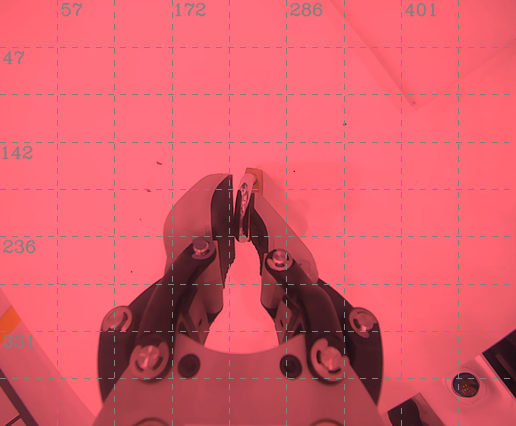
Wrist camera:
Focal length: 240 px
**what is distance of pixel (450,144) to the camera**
Approx. 150 millimetres.

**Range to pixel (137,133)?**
Approx. 183 millimetres.

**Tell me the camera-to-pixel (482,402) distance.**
Approx. 455 millimetres.

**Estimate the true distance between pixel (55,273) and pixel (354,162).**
Approx. 280 millimetres.

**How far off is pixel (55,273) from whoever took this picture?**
Approx. 218 millimetres.

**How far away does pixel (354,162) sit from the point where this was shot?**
Approx. 161 millimetres.

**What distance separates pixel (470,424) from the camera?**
Approx. 476 millimetres.

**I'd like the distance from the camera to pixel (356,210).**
Approx. 165 millimetres.

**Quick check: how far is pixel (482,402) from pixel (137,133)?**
Approx. 738 millimetres.

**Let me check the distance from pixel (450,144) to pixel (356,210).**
Approx. 69 millimetres.

